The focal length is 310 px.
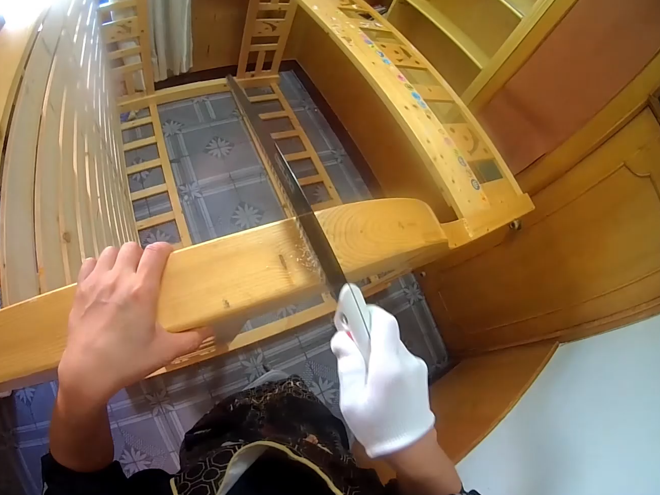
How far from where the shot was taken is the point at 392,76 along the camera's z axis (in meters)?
1.00

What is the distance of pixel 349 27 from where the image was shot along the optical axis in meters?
1.08

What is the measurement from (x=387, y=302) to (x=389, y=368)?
187.6 cm

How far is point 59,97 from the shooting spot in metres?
0.51

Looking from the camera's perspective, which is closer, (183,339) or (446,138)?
(183,339)

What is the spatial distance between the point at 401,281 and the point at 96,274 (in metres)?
2.06

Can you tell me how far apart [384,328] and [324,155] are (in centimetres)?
221.2

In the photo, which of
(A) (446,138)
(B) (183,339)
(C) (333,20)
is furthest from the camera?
(C) (333,20)

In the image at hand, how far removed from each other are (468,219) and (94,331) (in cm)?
89.3

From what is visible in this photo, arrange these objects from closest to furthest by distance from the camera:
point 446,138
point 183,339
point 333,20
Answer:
1. point 183,339
2. point 446,138
3. point 333,20

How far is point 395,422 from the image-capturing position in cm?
21.2

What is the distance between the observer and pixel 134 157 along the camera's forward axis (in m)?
1.82

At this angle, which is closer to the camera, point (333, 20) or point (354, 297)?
point (354, 297)

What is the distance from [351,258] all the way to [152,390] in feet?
5.36

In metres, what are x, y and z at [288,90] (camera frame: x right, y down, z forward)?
(-0.325, -1.367, 2.457)

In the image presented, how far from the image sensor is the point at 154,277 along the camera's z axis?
216 millimetres

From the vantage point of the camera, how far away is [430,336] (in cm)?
204.4

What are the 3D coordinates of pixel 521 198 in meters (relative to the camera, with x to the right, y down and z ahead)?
(0.717, -0.180, 0.992)

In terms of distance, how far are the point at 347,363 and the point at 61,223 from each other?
615 mm

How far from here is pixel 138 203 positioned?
1.74 metres

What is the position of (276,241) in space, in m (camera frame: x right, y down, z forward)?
(-0.050, -0.006, 0.287)

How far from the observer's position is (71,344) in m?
0.17
